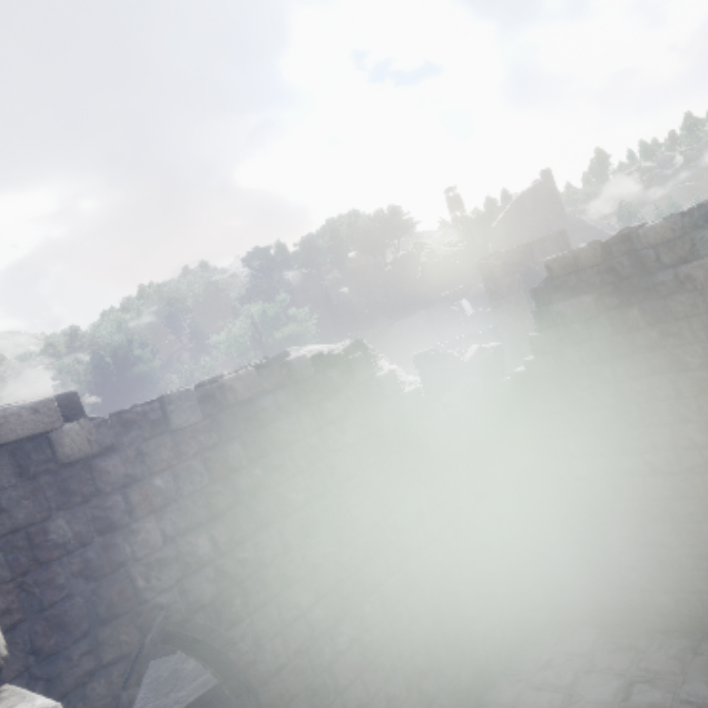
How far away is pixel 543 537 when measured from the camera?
1166 centimetres

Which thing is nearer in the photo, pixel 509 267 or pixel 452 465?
pixel 452 465

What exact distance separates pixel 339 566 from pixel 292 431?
207cm

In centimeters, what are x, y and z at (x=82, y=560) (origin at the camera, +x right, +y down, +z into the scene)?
(-274, 212, 714)

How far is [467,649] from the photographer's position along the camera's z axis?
35.0 feet

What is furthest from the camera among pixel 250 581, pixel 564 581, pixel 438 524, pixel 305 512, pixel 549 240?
pixel 549 240

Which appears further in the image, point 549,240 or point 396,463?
point 549,240

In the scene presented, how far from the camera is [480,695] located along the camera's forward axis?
10641mm

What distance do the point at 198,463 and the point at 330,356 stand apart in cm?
673

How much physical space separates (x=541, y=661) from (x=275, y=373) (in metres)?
7.07

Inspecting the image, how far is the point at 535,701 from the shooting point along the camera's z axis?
10.1m

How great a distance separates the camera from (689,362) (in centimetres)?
893

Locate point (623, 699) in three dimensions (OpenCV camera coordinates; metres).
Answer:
(4.18, 5.29, 9.29)

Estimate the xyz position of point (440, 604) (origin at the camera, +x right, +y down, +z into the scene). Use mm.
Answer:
(1523, 4140, 10448)

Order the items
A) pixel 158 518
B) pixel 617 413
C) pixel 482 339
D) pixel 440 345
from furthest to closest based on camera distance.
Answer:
pixel 440 345 → pixel 482 339 → pixel 617 413 → pixel 158 518

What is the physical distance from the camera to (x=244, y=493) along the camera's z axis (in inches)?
335

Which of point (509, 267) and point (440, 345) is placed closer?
point (509, 267)

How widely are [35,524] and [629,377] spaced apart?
27.4 ft

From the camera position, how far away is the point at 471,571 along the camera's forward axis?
11.1 m

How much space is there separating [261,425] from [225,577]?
195 centimetres

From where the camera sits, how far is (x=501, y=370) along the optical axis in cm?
1240

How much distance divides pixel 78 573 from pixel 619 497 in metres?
8.15

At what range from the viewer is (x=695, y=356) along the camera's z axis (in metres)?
8.84
